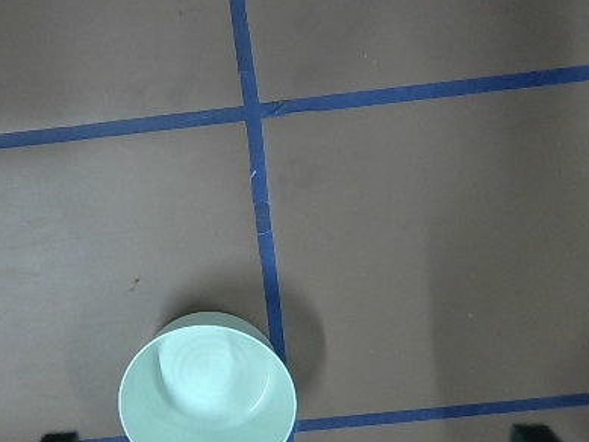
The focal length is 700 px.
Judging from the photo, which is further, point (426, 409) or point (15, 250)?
point (426, 409)

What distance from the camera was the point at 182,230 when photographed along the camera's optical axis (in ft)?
1.561

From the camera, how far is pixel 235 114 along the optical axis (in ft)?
1.483

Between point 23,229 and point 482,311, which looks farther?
point 482,311

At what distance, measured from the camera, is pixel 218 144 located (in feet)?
1.502

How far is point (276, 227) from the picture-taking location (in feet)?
1.571

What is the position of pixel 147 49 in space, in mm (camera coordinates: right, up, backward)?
(-93, 109, -435)

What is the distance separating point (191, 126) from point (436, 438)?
29.4 centimetres

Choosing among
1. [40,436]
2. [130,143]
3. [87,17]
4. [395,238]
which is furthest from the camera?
[40,436]

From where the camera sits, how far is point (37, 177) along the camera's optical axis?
459 millimetres

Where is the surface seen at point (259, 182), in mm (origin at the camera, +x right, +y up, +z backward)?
(-23, 26, -468)

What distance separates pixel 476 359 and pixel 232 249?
193 millimetres

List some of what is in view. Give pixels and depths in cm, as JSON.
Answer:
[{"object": "mint green bowl", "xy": [205, 395], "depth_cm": 51.6}]

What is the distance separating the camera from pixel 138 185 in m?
0.464

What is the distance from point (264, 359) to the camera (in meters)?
0.502

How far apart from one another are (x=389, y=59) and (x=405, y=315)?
0.586ft

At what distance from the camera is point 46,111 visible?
17.50 inches

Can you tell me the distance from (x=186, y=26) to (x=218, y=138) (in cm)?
7.4
